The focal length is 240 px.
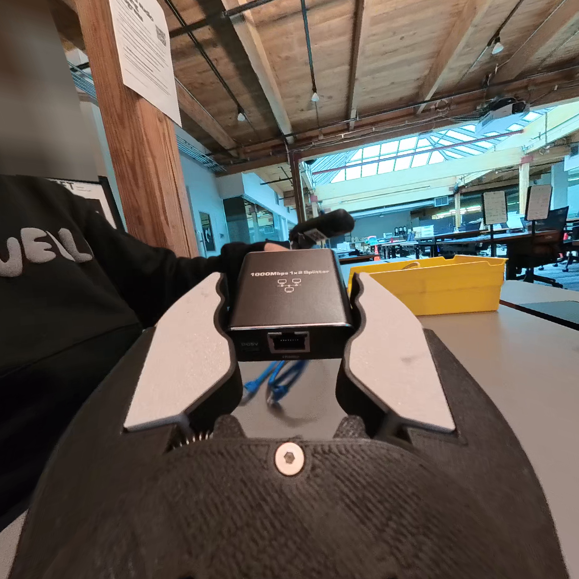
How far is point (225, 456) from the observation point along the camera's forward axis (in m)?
0.050

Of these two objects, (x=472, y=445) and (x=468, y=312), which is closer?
(x=472, y=445)

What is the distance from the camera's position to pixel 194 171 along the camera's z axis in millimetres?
4685

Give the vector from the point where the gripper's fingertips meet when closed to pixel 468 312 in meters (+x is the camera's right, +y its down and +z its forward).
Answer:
(0.360, 0.055, 0.345)

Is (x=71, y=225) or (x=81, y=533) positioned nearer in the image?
(x=81, y=533)

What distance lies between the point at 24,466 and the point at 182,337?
289 mm

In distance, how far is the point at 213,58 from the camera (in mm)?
3081

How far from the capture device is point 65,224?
13.48 inches

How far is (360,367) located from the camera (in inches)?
2.92

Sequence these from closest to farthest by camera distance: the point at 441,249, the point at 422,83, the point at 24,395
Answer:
1. the point at 24,395
2. the point at 441,249
3. the point at 422,83

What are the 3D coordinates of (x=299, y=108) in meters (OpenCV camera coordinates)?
(0.176, -3.251, 4.354)

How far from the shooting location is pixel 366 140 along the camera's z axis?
4882 mm

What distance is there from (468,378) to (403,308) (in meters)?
0.034

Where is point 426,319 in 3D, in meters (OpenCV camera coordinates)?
(0.270, 0.059, 0.480)

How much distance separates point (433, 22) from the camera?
2.990 meters

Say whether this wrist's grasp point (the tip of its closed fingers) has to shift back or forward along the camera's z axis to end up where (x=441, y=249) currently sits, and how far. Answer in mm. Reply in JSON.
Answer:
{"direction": "forward", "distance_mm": 3689}

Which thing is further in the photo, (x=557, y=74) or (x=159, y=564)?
(x=557, y=74)

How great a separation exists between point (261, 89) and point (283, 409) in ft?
15.617

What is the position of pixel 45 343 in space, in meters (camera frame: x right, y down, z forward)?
(-0.254, 0.056, 0.252)

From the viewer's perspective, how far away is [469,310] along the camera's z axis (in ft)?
1.594

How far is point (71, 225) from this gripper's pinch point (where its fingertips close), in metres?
0.385

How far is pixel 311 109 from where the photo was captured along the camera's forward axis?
14.636ft

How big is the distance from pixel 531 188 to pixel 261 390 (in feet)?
10.758

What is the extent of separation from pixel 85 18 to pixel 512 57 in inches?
225.34

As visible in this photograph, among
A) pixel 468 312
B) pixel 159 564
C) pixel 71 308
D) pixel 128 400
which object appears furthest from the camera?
pixel 468 312

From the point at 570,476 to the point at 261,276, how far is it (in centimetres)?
23.6

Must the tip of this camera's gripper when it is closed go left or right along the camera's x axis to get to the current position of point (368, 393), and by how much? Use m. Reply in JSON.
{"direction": "right", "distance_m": 0.022}
